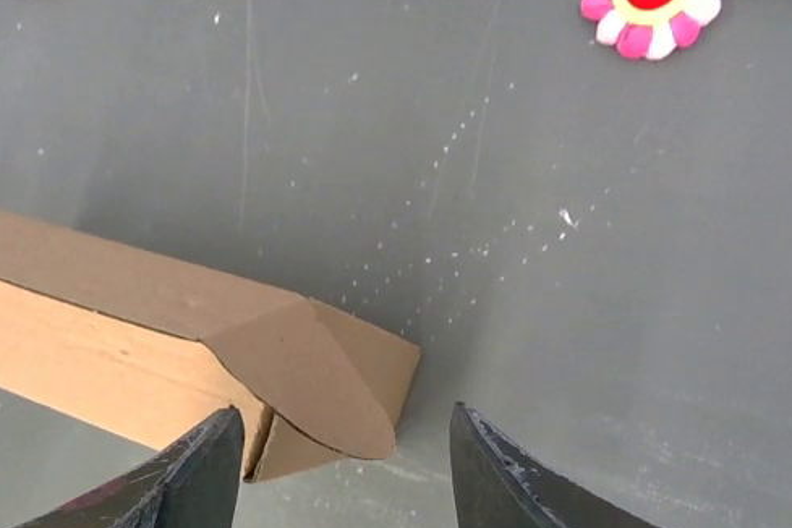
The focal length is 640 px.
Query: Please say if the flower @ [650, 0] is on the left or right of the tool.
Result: right
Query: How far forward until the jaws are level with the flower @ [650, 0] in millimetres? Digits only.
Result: 278
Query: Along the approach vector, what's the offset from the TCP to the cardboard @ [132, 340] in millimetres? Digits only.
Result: 40
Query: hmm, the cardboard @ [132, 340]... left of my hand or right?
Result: left
